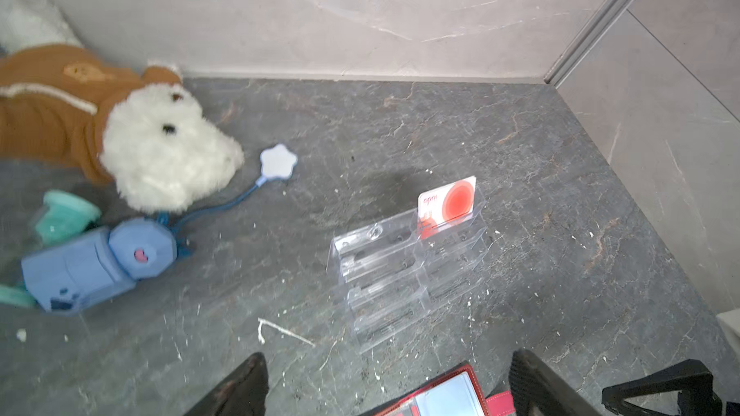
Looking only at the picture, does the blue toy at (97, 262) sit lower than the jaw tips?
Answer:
Nope.
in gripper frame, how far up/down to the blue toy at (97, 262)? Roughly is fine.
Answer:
You'd move 0.06 meters down.
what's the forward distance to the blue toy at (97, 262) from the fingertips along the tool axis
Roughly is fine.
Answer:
0.14 meters more.
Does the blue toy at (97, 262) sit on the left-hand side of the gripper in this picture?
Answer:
Yep
